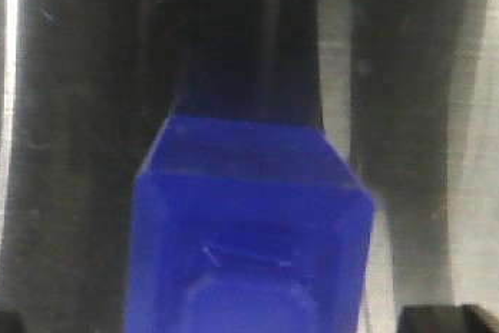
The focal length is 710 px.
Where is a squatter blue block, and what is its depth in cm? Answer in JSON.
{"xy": [254, 218], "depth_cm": 13.2}
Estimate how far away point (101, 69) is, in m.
0.200
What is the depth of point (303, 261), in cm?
13.3
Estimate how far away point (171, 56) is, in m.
0.199
